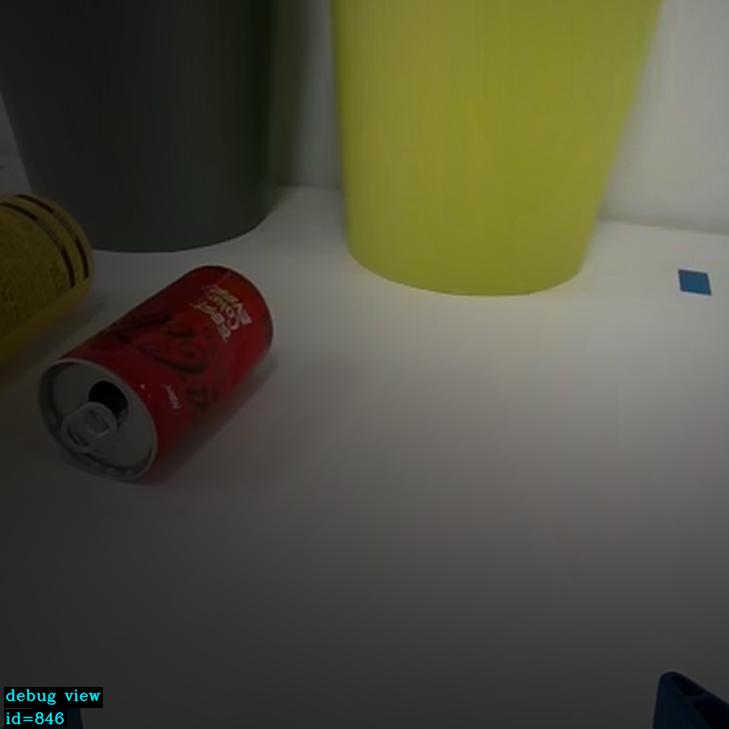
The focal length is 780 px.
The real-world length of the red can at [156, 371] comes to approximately one hundred eight millimetres.
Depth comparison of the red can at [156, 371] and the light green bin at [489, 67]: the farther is the light green bin.
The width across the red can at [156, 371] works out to fifty-two millimetres.
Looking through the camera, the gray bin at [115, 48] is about four hundred thirteen millimetres away.
